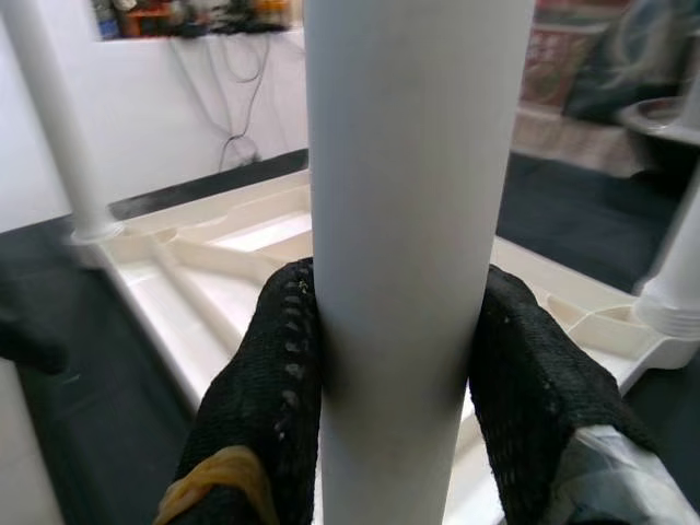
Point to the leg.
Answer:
(404, 264)

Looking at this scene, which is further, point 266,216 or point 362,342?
point 266,216

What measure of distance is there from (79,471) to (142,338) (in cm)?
10.7

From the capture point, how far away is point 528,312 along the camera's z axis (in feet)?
0.243

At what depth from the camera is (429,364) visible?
75mm

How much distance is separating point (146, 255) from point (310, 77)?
1.374ft

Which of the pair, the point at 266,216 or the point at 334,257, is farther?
the point at 266,216

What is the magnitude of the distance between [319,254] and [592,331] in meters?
0.319

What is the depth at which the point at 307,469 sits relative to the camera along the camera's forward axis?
6.5cm

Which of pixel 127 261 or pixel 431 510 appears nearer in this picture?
pixel 431 510

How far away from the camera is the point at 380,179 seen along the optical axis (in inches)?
2.44

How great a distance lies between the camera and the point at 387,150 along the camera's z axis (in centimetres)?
6.0

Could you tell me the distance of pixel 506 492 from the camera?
0.230 feet

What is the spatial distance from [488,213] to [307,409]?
0.132 feet

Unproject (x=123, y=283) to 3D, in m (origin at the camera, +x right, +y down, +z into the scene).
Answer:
(-0.210, 0.024, 0.401)

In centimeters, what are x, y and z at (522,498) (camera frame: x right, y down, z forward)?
(2.4, 3.5, 6.4)

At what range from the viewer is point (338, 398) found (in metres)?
0.083

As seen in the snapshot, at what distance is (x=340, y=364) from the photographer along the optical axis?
0.259 ft
